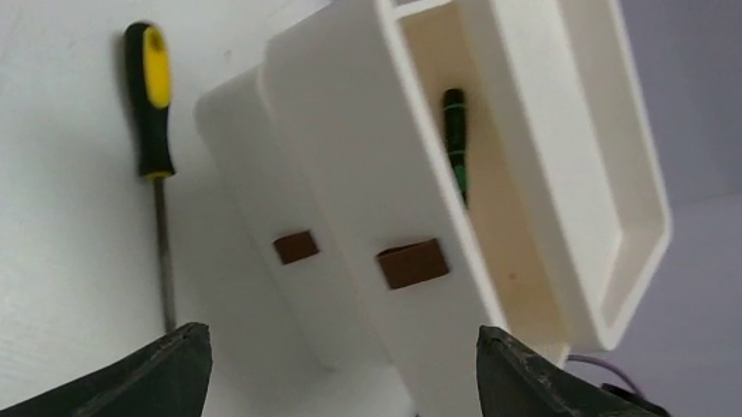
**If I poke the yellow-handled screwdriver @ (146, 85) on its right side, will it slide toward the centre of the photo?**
no

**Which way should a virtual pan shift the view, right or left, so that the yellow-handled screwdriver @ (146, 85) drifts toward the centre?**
left

